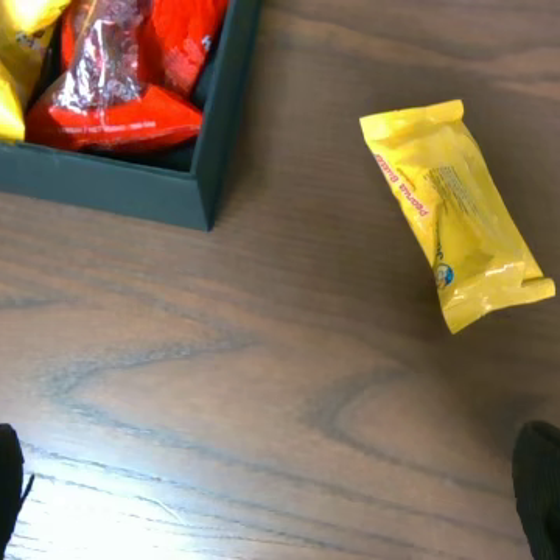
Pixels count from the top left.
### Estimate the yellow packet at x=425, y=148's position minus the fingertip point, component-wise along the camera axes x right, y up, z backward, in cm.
(9.0, 10.5, -17.7)

